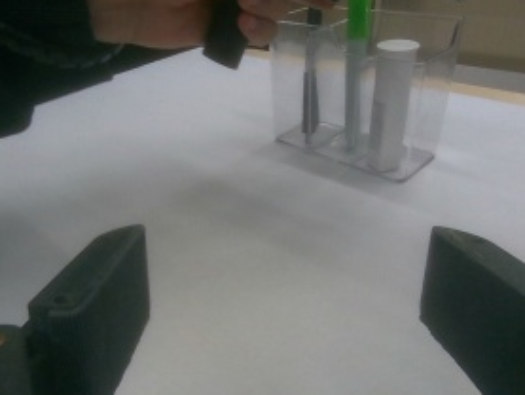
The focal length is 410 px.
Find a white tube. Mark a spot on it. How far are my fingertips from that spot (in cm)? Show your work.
Where the fingertips would meet: at (280, 246), depth ≈ 11.2 cm
White tube: at (397, 50), depth ≈ 26.3 cm
Ahead = object depth - fingertip depth = 26.3 - 11.2 = 15.1 cm
Right of the fingertips ≈ 8.7 cm
Down from the fingertips ≈ -11.6 cm
Straight-line distance = √(ahead² + right² + down²) = √(15.1² + 8.7² + (-11.6)²) = 20.9 cm
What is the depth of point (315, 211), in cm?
28.3
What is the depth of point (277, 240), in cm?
26.1
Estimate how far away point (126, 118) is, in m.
0.442
